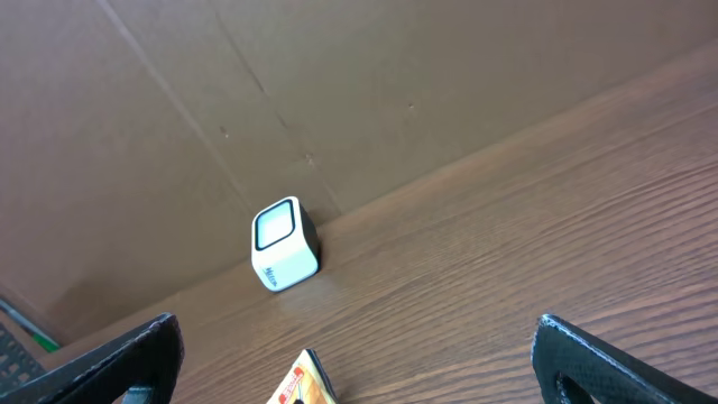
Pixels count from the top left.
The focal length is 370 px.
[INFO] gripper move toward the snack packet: left by 38 mm, down by 167 mm and forward by 115 mm
